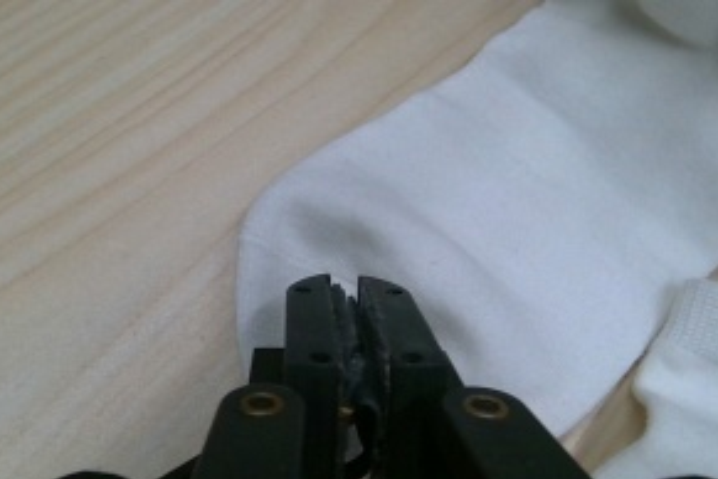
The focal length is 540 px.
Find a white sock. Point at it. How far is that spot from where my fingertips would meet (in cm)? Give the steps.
Where the fingertips would meet: pixel (344, 332), depth ~ 11.4 cm
White sock: pixel (561, 183), depth ~ 13.5 cm
Forward = object depth - fingertip depth = 13.5 - 11.4 = 2.1 cm
Right of the fingertips ~ 5.7 cm
Down from the fingertips ~ -3.6 cm
Distance = sqrt(forward**2 + right**2 + down**2) = sqrt(2.1**2 + 5.7**2 + (-3.6)**2) = 7.1 cm
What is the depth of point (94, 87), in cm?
14.2
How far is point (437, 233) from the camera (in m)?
0.112
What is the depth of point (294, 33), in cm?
15.3
